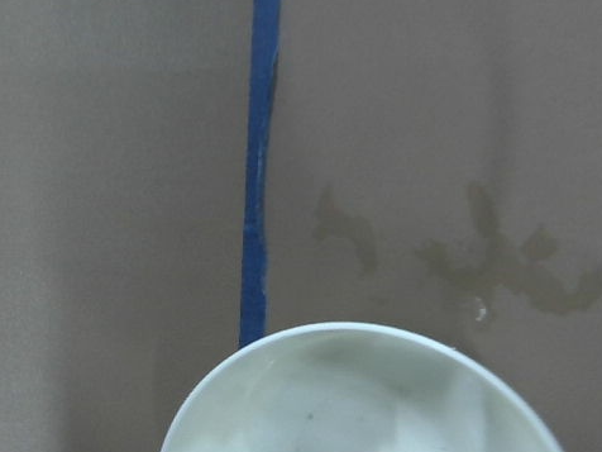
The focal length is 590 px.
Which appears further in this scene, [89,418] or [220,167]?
[89,418]

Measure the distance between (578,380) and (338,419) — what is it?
79 mm

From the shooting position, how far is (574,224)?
179 millimetres

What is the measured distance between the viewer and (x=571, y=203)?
0.179 m

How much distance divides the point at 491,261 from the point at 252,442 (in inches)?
4.08

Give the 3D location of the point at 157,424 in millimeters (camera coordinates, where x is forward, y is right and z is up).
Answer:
(228, -55, -77)

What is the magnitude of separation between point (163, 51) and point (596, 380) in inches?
7.25

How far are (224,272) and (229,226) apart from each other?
17 millimetres

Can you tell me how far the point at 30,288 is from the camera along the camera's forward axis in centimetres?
24.1

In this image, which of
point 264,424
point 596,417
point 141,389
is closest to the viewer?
point 596,417

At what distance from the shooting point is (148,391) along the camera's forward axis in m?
0.228

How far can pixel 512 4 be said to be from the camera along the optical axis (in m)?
0.180

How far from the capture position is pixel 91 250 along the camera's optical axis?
23.1cm

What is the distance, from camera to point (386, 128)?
7.66 inches

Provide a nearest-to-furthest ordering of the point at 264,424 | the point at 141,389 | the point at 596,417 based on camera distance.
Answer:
the point at 596,417
the point at 264,424
the point at 141,389

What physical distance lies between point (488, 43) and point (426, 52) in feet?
0.063

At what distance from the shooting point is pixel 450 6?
186mm

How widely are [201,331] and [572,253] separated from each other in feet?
0.428

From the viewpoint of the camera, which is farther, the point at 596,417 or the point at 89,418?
the point at 89,418

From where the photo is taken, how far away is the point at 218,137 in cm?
21.3

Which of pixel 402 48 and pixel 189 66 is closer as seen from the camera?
pixel 402 48

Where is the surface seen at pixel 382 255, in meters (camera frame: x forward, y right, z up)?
(0.197, 0.027, -0.010)

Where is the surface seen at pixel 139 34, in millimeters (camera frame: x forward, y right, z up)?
(220, -60, 71)
